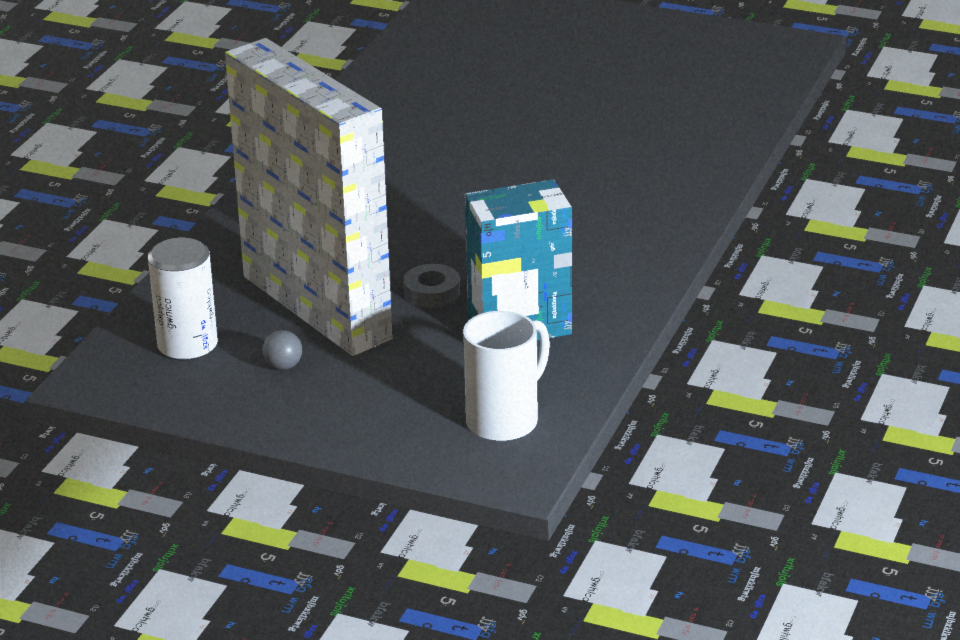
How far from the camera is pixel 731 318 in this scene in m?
4.136

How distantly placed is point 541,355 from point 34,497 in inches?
54.40

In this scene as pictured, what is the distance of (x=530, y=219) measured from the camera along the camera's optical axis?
2640 mm

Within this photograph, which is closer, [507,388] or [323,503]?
[507,388]

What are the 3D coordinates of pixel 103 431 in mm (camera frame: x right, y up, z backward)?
(-400, -119, -2630)

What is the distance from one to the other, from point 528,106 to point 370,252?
59.6cm

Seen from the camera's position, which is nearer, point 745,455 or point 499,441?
point 499,441

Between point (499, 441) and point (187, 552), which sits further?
point (187, 552)

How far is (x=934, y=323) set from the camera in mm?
4111

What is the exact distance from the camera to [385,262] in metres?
2.677

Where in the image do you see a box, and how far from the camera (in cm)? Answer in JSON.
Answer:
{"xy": [311, 194], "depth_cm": 265.2}

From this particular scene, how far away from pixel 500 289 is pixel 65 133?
2231mm

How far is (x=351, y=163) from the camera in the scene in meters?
2.584

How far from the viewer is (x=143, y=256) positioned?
14.244ft

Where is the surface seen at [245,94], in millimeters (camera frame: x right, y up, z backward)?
(-255, 245, -2691)

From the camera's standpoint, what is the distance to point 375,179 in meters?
2.615

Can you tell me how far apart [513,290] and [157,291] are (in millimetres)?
384

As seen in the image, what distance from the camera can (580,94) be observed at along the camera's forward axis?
321.3cm
